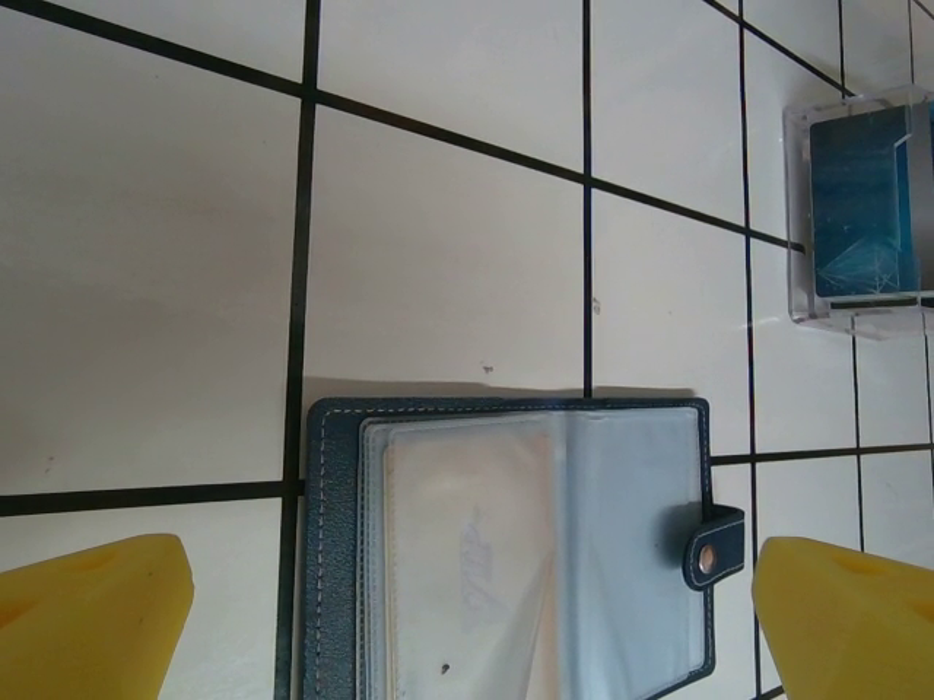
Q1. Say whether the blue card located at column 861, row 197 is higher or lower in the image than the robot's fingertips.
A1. The blue card located at column 861, row 197 is higher in the image.

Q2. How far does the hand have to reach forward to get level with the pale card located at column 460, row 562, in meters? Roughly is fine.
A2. Close to 0.04 meters.

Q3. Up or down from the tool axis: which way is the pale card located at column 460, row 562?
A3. Move down.

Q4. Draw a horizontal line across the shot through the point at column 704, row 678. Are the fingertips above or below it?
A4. The fingertips appear above the point at column 704, row 678 in the shot.

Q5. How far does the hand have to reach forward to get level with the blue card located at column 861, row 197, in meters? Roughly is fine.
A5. Close to 0.20 meters.

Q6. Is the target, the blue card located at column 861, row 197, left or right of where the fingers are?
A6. Right, judging by the image.

